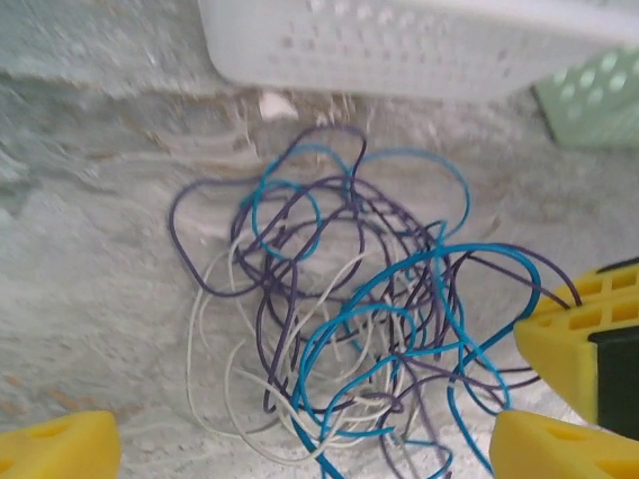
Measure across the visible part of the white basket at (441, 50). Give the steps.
True size ~ 19.8 cm
Edges: (208, 50), (603, 50)
Size in the image = 603 - 208 = 395 px
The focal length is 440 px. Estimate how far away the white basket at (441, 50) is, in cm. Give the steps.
Depth = focal length * true size / size in the image = 440 * 19.8 / 395 = 22.1 cm
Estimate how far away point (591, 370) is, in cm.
14.1
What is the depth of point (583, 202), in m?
0.313
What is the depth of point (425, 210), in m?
0.252
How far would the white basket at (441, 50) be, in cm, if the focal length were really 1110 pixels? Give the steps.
Depth = focal length * true size / size in the image = 1110 * 19.8 / 395 = 55.6 cm
